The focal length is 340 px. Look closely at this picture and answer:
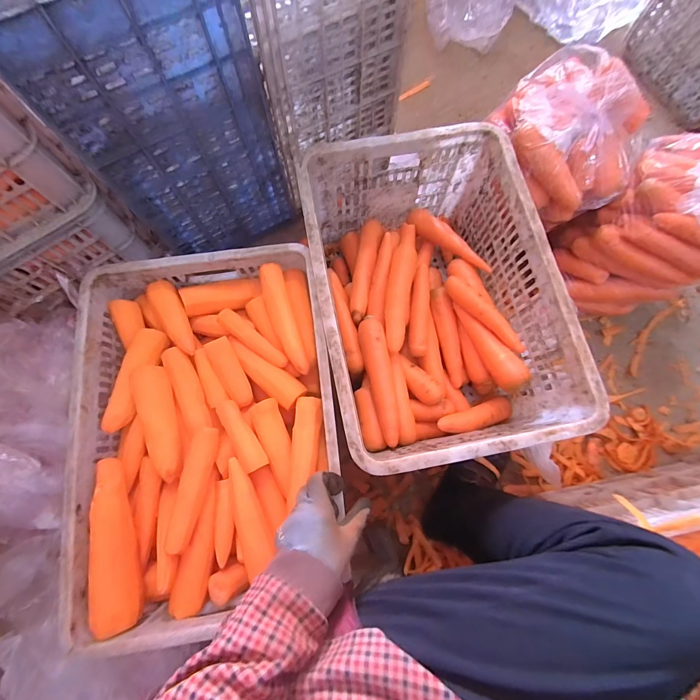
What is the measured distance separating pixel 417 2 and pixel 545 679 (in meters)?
1.37

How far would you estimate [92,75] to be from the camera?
385 millimetres

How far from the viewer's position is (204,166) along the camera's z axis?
570 millimetres

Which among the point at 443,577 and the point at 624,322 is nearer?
the point at 443,577

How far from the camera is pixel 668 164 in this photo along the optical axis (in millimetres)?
567

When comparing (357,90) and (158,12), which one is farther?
(357,90)

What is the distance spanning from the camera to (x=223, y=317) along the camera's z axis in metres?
0.52

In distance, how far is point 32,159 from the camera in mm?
427

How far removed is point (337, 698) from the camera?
284 millimetres

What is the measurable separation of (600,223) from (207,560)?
2.802 feet

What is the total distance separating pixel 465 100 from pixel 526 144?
0.55m

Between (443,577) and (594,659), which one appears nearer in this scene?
(594,659)

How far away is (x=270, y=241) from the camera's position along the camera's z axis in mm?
822

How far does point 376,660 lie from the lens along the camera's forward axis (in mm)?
287

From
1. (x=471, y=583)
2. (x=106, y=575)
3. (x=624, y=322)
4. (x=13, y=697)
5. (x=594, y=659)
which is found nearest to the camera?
(x=594, y=659)

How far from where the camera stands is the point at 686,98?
913mm

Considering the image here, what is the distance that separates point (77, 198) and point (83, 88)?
0.535 feet

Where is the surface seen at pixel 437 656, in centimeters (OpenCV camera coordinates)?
(7.6, 26.6, 29.3)

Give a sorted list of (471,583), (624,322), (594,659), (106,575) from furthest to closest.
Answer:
(624,322) → (106,575) → (471,583) → (594,659)

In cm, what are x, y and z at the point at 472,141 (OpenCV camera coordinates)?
(21.3, -36.4, 59.1)

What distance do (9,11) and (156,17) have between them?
0.13 meters

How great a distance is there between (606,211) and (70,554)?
98.2 centimetres

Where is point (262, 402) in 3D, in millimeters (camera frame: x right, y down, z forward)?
(-127, 77, 491)
